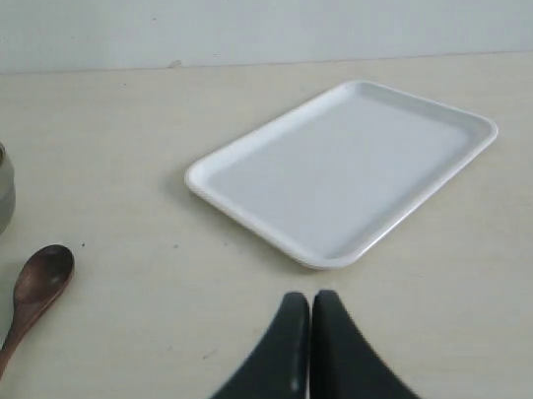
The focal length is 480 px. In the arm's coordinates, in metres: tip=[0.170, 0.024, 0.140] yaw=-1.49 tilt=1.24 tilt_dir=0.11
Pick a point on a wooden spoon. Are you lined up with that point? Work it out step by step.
Wooden spoon: at (46, 273)
Spot straight below the gripper: below the picture
Error right in the picture ≈ -0.201 m
Error up in the picture ≈ 0.163 m
Picture right, in the arm's axes = (cos(yaw), sin(yaw)) = (cos(-1.49), sin(-1.49)) = (0.081, -0.997)
Picture up, in the arm's axes = (-sin(yaw), cos(yaw)) = (0.997, 0.081)
Move = error right × picture right + error up × picture up = -0.201 × (0.081, -0.997) + 0.163 × (0.997, 0.081) = (0.146, 0.214) m
Goal = tip + move = (0.170, 0.024) + (0.146, 0.214) = (0.316, 0.238) m
Length of the move = √(0.146² + 0.214²) = 0.259 m
Lined up (within 0.02 m)? 0.259 ≥ 0.02, so no
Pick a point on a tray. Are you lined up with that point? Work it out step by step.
Tray: at (320, 181)
Spot straight below the gripper: below the picture
Error right in the picture ≈ -0.005 m
Error up in the picture ≈ 0.268 m
Picture right, in the arm's axes = (cos(yaw), sin(yaw)) = (cos(-1.49), sin(-1.49)) = (0.081, -0.997)
Picture up, in the arm's axes = (-sin(yaw), cos(yaw)) = (0.997, 0.081)
Move = error right × picture right + error up × picture up = -0.005 × (0.081, -0.997) + 0.268 × (0.997, 0.081) = (0.267, 0.027) m
Goal = tip + move = (0.170, 0.024) + (0.267, 0.027) = (0.437, 0.051) m
Length of the move = √(0.267² + 0.027²) = 0.268 m
Lined up (within 0.02 m)? 0.268 ≥ 0.02, so no
